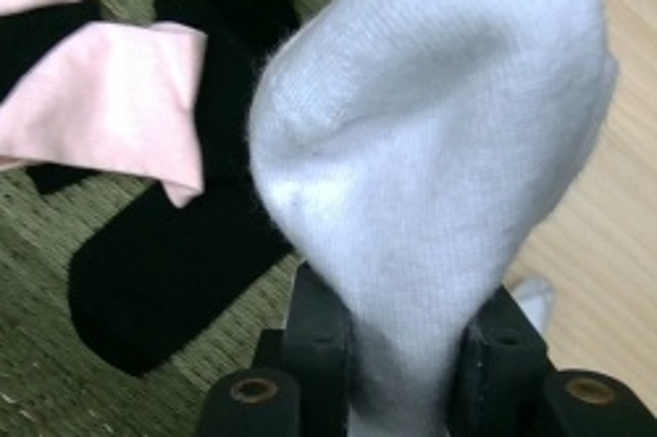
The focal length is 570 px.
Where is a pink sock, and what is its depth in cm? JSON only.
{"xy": [95, 114], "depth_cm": 30.5}
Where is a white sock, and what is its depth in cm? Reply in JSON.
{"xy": [437, 90], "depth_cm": 8.1}
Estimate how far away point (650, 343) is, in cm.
33.6
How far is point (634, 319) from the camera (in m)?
0.336
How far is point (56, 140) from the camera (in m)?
0.296
